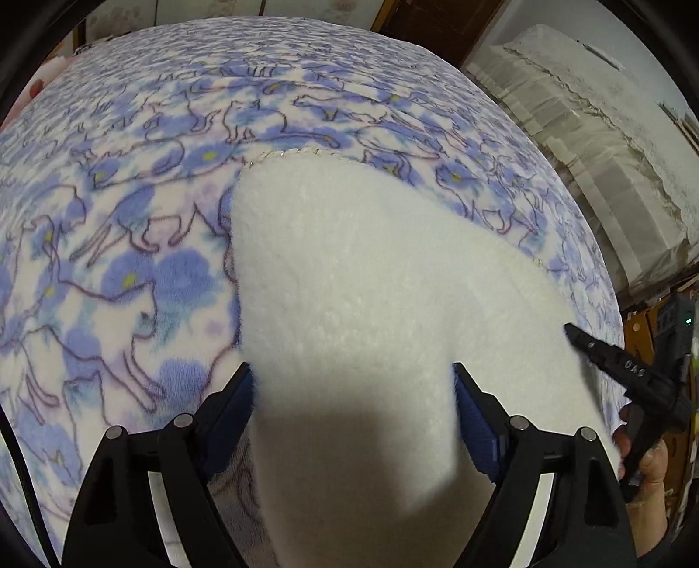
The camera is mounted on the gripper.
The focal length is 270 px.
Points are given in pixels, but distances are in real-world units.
[request] Compute the norm of the vector from the point at (x=361, y=355) to the point at (x=559, y=203). A rough figure will do.
[reply] 52 cm
[request] Give the depth of the point at (x=213, y=289) relative to the camera. A rough figure will do.
[reply] 15 cm
[request] How much is the distance from the point at (x=422, y=371) to the point at (x=270, y=117)? A rough figure will do.
[reply] 27 cm
